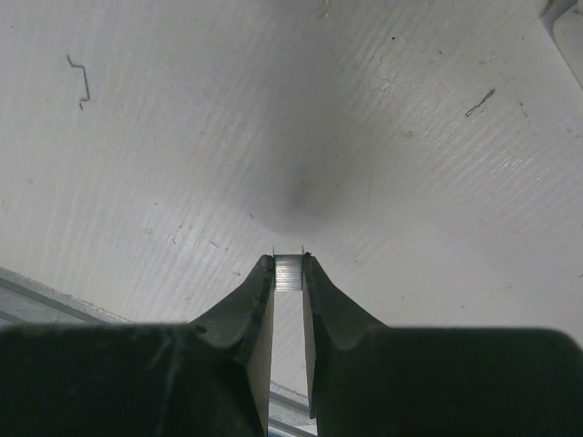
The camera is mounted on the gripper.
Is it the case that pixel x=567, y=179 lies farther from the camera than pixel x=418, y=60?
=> Yes
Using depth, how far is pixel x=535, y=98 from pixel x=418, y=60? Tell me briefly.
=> approx 5 cm
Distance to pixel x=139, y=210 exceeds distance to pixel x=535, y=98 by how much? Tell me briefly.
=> It's 4 cm farther away.
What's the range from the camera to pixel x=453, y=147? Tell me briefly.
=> Estimated at 14 cm.
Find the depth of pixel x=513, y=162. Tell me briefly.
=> That's 14 cm.
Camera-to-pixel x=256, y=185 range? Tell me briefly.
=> It's 15 cm away.
